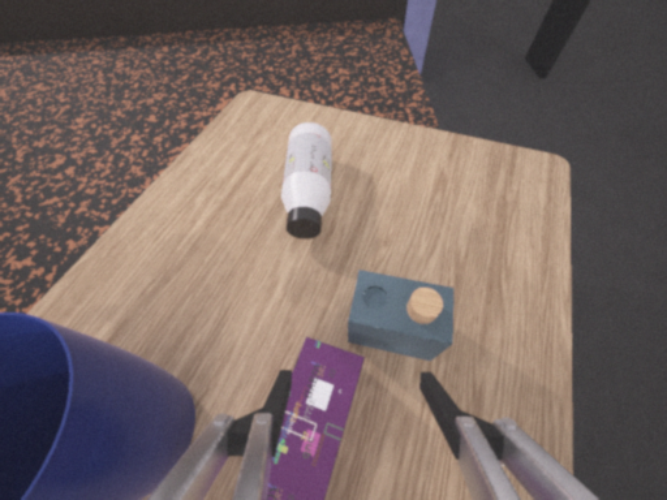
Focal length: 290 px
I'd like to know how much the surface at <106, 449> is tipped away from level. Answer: Approx. 89°.
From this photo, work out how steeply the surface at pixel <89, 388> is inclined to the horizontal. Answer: Approx. 90°.
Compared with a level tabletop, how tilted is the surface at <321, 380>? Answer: Approx. 0°.
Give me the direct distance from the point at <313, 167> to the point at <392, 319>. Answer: Approx. 5.9 inches.
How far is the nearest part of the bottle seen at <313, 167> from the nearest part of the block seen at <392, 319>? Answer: Approx. 2.4 inches.
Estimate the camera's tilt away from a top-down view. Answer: Approx. 31°.
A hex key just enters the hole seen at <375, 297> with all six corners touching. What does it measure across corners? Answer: Approx. 0.6 inches.
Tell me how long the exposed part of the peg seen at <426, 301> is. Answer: Approx. 0.5 inches.
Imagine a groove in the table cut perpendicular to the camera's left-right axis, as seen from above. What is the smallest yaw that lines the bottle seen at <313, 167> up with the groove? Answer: Approx. 4°.
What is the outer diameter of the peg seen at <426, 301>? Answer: Approx. 0.7 inches.
